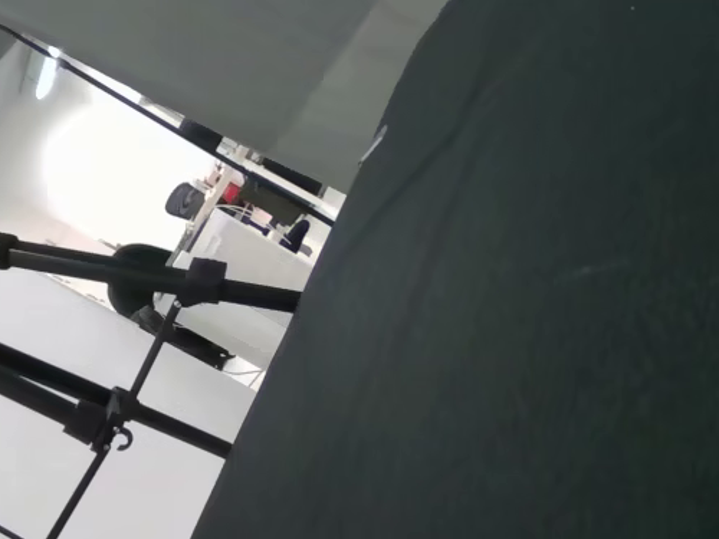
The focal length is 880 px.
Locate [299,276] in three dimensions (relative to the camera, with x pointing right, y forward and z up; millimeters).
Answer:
(-193, 2825, -23)

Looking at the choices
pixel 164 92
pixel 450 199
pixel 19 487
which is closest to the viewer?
pixel 450 199

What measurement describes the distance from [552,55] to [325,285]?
0.866 feet

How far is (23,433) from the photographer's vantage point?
6.835 ft

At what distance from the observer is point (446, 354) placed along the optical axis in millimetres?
339

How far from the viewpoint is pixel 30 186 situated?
6.977 meters

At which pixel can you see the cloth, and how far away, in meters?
(583, 256), 0.278 meters

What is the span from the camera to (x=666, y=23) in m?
0.319

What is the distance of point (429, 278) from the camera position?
1.348 feet

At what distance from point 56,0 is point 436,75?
5.110ft

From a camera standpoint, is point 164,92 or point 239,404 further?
point 239,404

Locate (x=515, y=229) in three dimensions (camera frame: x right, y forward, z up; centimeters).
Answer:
(6.1, 34.4, 1.6)

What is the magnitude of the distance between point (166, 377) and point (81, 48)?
113.4 centimetres

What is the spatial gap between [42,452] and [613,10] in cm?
198.0

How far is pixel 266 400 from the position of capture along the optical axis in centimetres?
60.0

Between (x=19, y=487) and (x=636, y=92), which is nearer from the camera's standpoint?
(x=636, y=92)

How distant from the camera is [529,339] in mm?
280

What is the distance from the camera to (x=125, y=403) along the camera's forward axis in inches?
32.10
